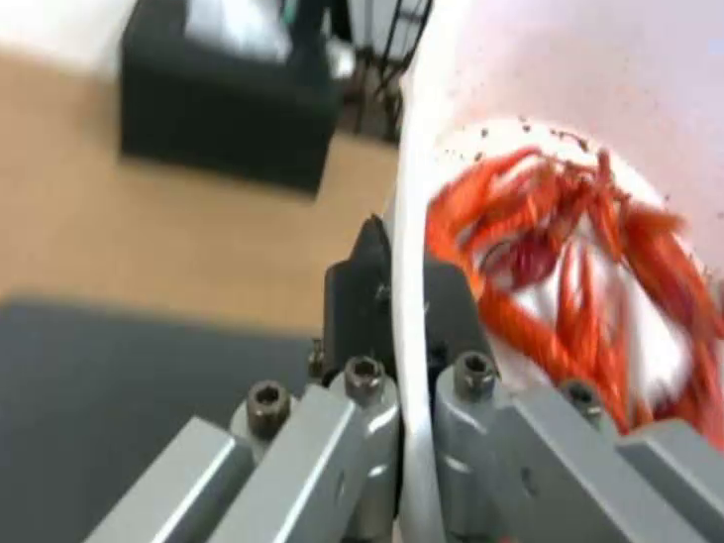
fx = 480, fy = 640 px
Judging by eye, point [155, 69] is 40 cm from the camera.
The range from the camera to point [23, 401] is 30 cm.
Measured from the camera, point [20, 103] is 46 cm away.
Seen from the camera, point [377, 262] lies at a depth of 13 cm.
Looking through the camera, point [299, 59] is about 49 cm away.
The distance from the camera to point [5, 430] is 28 cm.
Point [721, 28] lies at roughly 20 cm from the camera.
